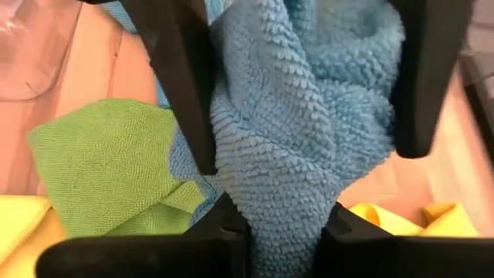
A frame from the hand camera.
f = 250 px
**Question:** Please report the left/right offset of the yellow cloth at column 450, row 224 from the gripper.
**Answer:** 0.202 m to the right.

**Question:** how far forward along the approach axis is the yellow cloth at column 450, row 224 relative to the finger tips
**Answer:** 0.118 m.

